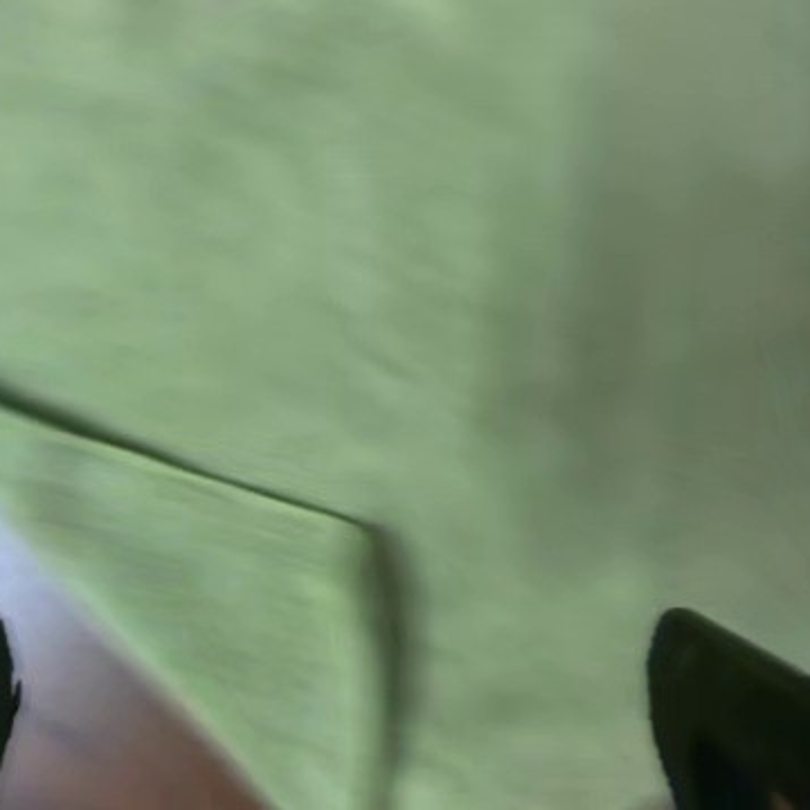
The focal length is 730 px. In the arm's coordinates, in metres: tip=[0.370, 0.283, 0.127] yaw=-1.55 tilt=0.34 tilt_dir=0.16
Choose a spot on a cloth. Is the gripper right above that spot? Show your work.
Cloth: at (424, 250)
Spot straight below the gripper: (343, 473)
Error right in the image ≈ 0.023 m
Error up in the image ≈ 0.069 m
Image right, in the arm's axes = (cos(yaw), sin(yaw)) = (cos(-1.55), sin(-1.55)) = (0.021, -1.000)
Image up, in the arm's axes = (-sin(yaw), cos(yaw)) = (1.000, 0.021)
Move = error right * image right + error up * image up = 0.023 * (0.021, -1.000) + 0.069 * (1.000, 0.021) = (0.069, -0.022) m
Target = tip + move = (0.370, 0.283) + (0.069, -0.022) = (0.439, 0.261) m
Distance to move = sqrt(0.069^2 + (-0.022)^2) = 0.072 m
Lined up (within 0.02 m)? 0.072 >= 0.02, so no
